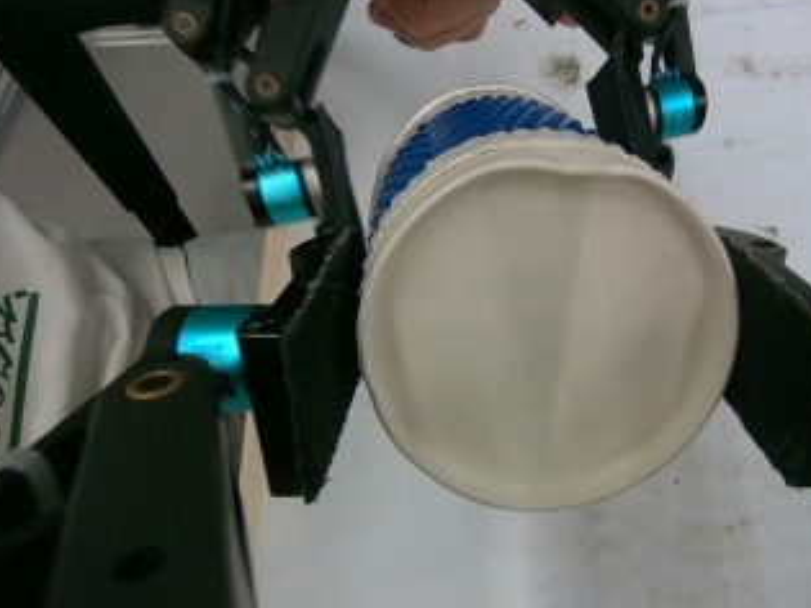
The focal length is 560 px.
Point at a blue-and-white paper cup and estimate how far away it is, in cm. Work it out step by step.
Location: (549, 315)
Edge pixels: (427, 471), (631, 157)
Span in the image = √((631 - 427)² + (471 - 157)²) = 374 px
Actual span ≈ 5.8 cm
Depth = focal length × actual span / span in the image = 560 × 5.8 / 374 = 8.7 cm
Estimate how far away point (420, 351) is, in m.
0.09
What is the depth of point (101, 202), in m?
0.94
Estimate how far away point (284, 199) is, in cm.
13.2
